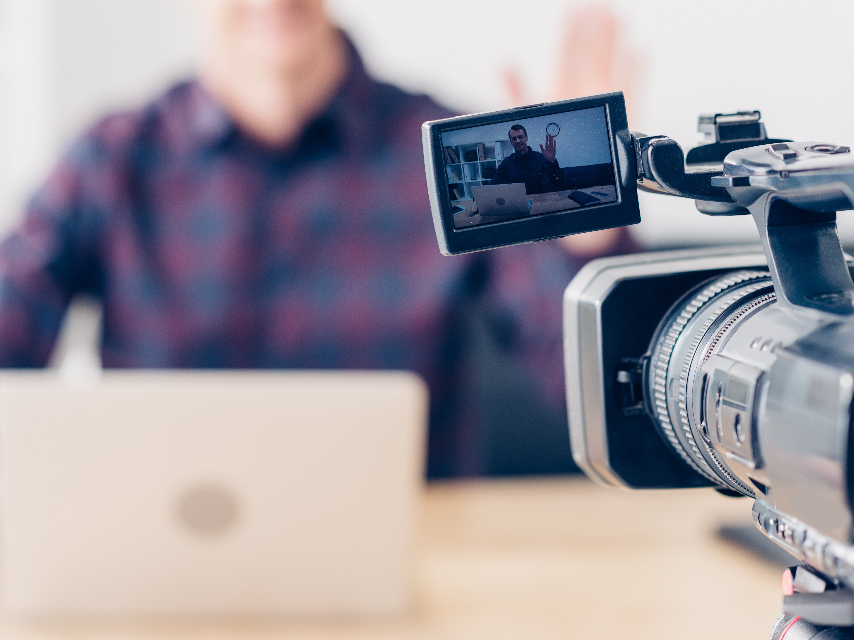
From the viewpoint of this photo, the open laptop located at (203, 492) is ninety-five centimetres away.
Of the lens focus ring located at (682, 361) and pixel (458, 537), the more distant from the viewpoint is pixel (458, 537).
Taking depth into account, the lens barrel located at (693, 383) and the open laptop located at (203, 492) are forty-seven centimetres apart.
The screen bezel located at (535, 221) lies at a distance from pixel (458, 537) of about seventy-one centimetres.
